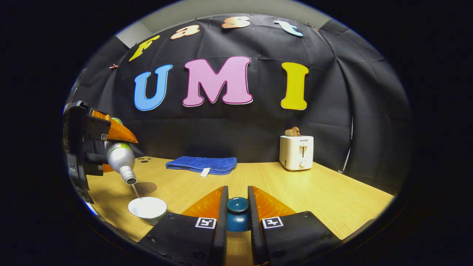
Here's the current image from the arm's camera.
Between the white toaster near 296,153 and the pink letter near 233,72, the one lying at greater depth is the pink letter.
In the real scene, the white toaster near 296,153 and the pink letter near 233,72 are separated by 0.531 m, point to point.
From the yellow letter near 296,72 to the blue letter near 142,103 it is 0.938 m.
